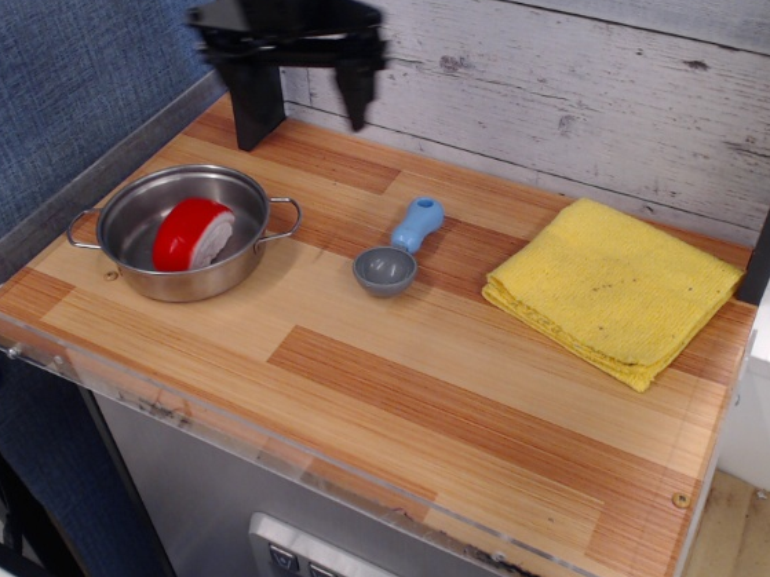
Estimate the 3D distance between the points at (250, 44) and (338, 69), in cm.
5.3
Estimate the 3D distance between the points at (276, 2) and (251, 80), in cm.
6.7
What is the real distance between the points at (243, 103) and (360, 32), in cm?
8.7
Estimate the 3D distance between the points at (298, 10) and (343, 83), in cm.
4.2
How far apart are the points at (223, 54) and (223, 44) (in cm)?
0.6
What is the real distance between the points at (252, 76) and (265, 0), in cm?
6.6
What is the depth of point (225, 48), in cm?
42.2
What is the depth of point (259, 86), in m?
0.453
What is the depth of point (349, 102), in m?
0.428
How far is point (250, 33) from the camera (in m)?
0.404
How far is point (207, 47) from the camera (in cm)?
43.1
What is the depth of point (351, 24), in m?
0.395
